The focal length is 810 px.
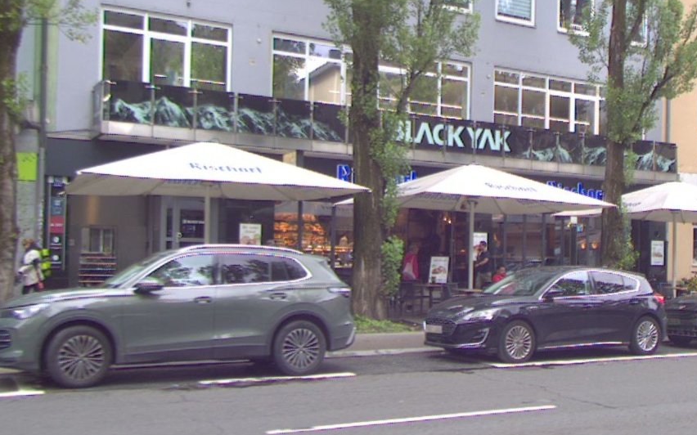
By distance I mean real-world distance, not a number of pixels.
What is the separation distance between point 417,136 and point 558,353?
11258mm

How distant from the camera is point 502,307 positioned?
466 inches

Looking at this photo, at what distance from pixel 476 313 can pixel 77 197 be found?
1422cm

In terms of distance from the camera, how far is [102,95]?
2050 cm

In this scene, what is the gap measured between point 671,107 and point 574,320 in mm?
18576

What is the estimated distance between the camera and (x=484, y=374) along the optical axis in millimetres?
10003

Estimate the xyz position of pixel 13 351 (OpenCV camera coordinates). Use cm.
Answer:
(-371, 144, 925)

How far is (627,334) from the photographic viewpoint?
42.6 ft

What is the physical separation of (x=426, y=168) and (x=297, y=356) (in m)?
10.2

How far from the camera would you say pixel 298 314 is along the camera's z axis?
34.5 ft

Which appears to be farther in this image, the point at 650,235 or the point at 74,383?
the point at 650,235

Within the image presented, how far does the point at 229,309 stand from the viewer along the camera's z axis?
10.2 m

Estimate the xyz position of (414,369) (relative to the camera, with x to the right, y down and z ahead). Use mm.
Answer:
(872, 1912, 10443)

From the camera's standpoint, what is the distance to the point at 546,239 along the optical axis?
3259 cm

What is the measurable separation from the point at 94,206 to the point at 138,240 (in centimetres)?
147

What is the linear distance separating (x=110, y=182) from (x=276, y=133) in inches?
173

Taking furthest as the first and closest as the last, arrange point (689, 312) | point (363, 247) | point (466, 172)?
point (466, 172) > point (363, 247) > point (689, 312)

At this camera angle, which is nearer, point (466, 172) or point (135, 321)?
point (135, 321)

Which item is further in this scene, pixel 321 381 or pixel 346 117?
pixel 346 117

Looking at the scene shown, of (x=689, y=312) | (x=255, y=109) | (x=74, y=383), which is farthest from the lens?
(x=255, y=109)

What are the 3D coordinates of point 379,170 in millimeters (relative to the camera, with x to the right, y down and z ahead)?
(691, -954, 17060)

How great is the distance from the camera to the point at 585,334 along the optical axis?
1260 centimetres

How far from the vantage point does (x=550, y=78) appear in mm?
27141
